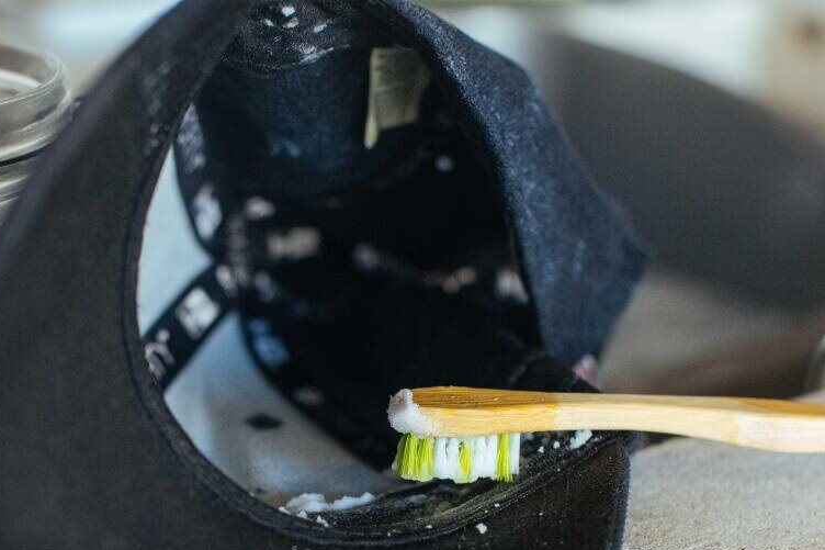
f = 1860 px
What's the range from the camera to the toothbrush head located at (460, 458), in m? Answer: about 0.42 metres
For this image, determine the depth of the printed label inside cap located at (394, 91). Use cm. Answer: about 46 centimetres
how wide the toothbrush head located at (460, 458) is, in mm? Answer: about 10 millimetres
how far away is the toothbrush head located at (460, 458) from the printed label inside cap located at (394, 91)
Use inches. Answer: about 4 inches
